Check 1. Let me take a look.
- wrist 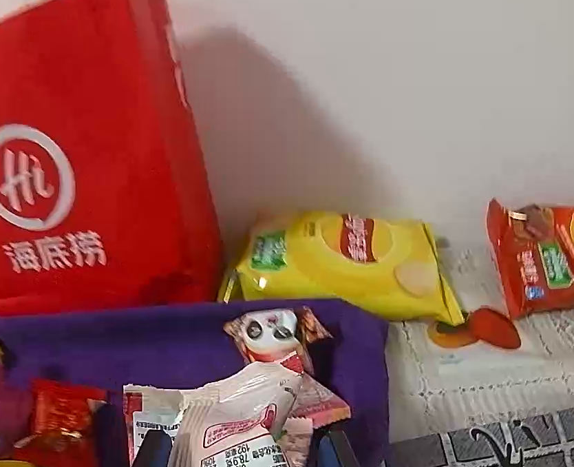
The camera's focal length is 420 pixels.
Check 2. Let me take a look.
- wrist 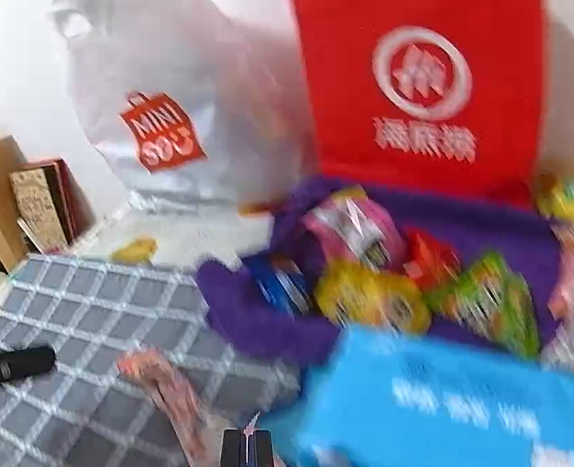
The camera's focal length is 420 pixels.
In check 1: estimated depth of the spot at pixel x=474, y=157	15.5 inches
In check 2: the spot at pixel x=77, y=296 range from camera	15.3 inches
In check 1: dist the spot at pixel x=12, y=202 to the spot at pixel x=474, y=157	16.1 inches
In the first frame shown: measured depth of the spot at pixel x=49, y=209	10.8 inches
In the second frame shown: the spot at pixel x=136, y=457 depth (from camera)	9.4 inches
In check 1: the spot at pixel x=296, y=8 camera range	13.0 inches
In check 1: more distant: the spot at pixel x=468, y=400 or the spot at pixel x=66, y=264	the spot at pixel x=66, y=264
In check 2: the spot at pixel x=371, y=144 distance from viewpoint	16.6 inches
